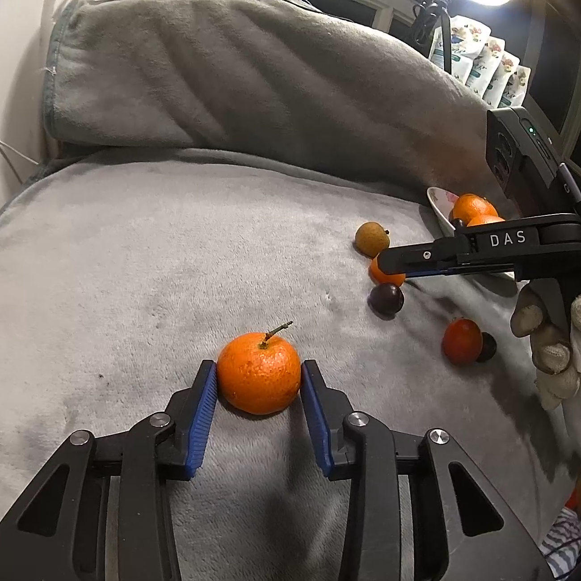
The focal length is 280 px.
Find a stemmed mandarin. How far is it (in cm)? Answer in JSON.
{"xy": [258, 380], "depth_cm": 10.1}
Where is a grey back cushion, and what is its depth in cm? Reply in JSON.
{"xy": [242, 89], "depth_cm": 20.4}
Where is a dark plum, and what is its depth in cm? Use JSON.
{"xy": [385, 298], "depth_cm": 15.9}
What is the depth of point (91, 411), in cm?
9.5
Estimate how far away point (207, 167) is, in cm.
25.1
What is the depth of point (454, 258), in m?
0.13
